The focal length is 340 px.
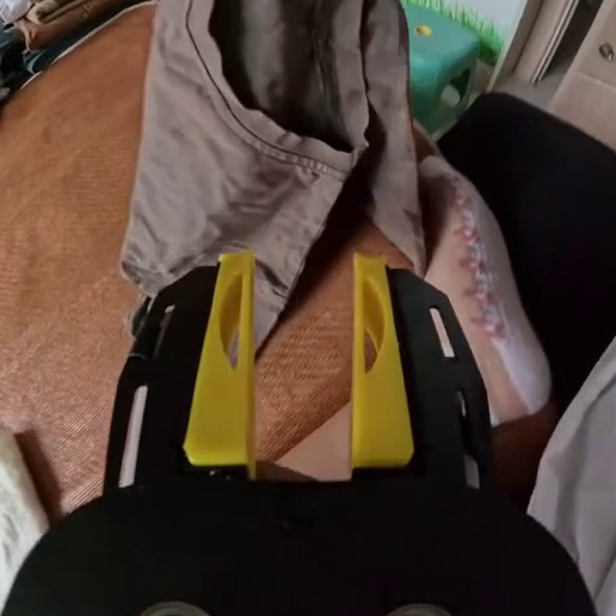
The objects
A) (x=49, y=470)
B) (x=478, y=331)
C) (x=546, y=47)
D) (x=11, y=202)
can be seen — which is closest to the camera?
(x=478, y=331)

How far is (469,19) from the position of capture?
144.4cm

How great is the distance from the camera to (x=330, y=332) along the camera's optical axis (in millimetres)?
560

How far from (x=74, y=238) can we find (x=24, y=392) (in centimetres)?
38.6

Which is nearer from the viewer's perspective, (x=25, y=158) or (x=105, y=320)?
(x=105, y=320)

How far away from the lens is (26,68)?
2.868 feet

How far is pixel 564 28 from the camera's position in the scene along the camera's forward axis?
1.21 m

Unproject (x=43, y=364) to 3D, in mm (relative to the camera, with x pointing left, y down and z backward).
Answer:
(583, 148, -607)

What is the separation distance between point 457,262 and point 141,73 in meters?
1.02

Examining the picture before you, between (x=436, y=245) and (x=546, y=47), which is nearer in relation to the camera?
(x=436, y=245)

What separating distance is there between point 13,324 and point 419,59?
1797mm

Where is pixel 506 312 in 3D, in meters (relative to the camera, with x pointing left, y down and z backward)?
(-0.287, 0.014, -0.438)

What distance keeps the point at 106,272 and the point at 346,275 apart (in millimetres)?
510

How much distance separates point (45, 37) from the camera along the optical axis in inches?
31.60

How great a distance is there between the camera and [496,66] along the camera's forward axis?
1585mm

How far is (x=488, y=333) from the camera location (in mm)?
434

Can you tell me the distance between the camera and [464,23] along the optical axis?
1478 millimetres

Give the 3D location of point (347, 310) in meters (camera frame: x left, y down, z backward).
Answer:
(-0.068, 0.006, -0.564)

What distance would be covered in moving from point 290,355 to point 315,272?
0.486 ft

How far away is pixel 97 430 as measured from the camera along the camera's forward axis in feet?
1.85

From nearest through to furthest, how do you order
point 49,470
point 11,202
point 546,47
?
point 49,470, point 11,202, point 546,47

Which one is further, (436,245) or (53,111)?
(53,111)

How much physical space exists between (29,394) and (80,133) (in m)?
0.75
